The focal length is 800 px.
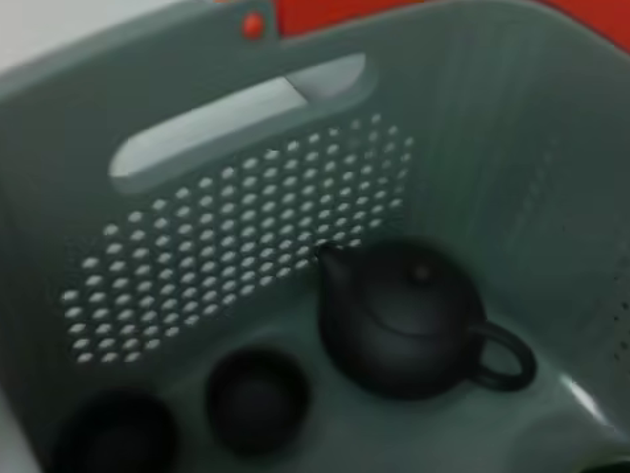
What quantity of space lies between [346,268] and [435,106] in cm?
8.5

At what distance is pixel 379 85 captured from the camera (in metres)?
0.323

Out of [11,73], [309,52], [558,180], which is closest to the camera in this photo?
[11,73]

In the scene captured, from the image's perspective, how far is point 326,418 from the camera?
1.223ft

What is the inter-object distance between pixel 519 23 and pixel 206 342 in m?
0.197

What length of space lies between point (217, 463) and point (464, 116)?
189mm

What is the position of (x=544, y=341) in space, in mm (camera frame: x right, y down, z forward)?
(115, 53, 402)

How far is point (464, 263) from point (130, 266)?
186 millimetres

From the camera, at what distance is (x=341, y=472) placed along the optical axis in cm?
35.8

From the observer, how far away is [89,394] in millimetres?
344

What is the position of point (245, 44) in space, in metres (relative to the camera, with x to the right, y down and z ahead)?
(-0.023, -0.064, 0.266)

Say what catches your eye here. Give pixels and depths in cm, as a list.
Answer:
- dark teapot [404, 321]: 35.4 cm

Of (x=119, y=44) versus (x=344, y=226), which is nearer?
(x=119, y=44)

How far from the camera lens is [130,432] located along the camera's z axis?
0.352 m

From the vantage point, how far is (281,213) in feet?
1.129

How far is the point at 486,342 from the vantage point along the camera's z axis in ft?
1.315

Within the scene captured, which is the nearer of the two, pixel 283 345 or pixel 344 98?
pixel 344 98

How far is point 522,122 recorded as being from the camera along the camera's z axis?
348 millimetres
